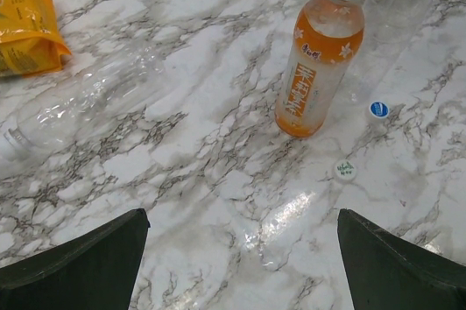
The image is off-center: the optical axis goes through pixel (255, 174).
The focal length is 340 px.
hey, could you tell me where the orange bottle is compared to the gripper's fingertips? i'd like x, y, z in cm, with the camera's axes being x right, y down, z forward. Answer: (7.0, -14.8, 14.3)
